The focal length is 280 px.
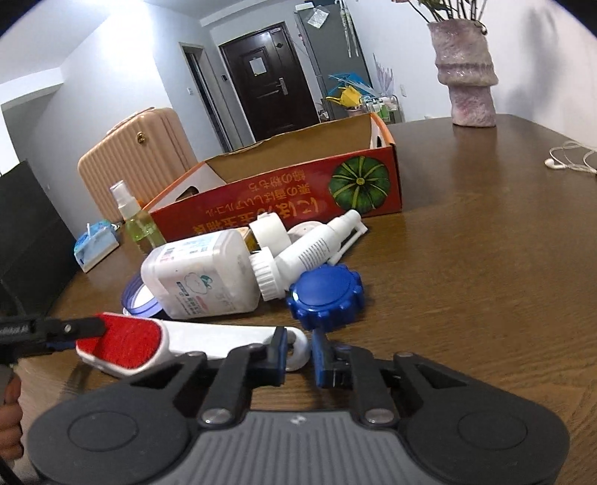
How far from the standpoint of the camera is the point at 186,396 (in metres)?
0.07

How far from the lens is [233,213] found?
0.939 ft

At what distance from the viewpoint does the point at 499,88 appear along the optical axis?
0.50 meters

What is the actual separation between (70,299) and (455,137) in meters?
0.76

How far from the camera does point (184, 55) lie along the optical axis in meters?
2.46

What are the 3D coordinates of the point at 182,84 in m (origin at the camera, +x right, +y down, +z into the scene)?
(-1.329, -2.085, 2.421)

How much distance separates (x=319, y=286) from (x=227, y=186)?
0.494 ft

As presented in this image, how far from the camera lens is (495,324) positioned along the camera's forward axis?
0.439 ft

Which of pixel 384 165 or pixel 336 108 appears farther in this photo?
pixel 336 108

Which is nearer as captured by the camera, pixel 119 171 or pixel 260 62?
pixel 119 171

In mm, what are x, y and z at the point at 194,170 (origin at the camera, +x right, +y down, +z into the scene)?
(-187, -174, 445)

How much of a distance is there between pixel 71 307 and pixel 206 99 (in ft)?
12.14

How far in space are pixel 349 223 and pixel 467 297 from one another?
119 mm

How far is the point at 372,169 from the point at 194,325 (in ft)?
0.65

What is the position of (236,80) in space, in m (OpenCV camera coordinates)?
(-1.065, -3.154, 3.766)

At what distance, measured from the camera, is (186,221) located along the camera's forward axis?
30.0cm

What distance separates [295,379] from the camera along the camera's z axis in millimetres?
151

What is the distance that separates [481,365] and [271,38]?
194.76 inches

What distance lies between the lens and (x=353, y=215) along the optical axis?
24.0cm

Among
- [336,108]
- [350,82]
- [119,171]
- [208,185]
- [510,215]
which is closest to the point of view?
[510,215]

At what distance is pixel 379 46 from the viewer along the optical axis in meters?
1.53

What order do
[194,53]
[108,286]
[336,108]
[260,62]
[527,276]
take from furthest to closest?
[260,62] → [194,53] → [336,108] → [108,286] → [527,276]
